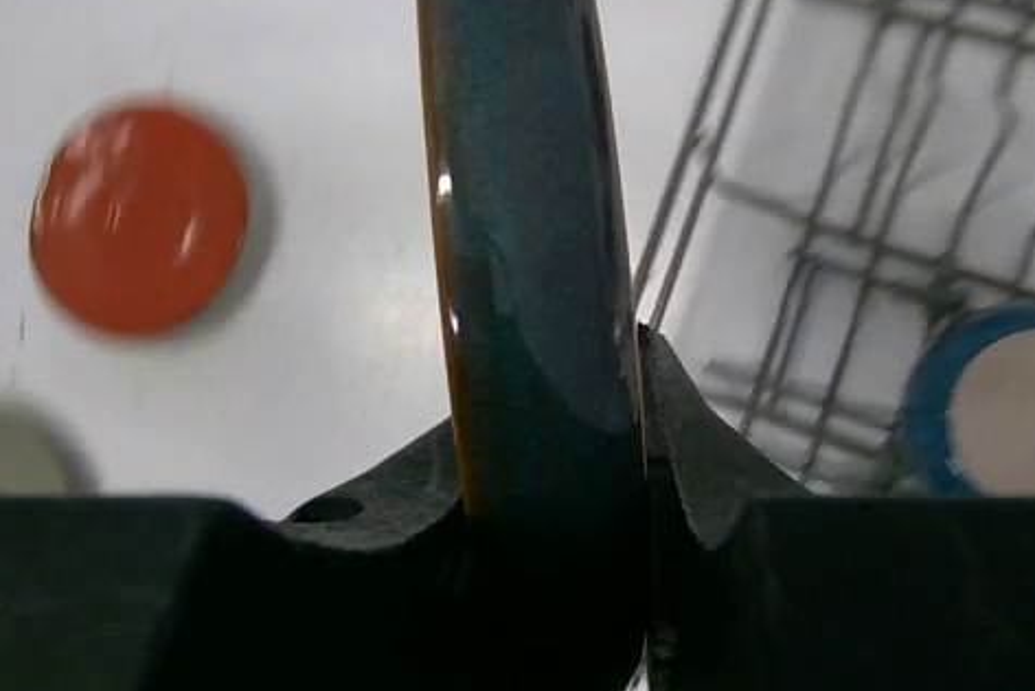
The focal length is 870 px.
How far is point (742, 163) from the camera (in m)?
0.38
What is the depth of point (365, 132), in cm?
41.8
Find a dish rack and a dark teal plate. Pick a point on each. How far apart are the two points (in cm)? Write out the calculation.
Dish rack: pixel (930, 132), depth ~ 36.8 cm
Dark teal plate: pixel (520, 154), depth ~ 8.0 cm
Difference in the image plane ~ 14.5 cm
Depth difference = 36.8 - 8.0 = 28.8 cm
Straight-line distance = sqrt(difference in the image plane**2 + depth difference**2) = sqrt(14.5**2 + 28.8**2) = 32.2 cm
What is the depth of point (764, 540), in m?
0.03
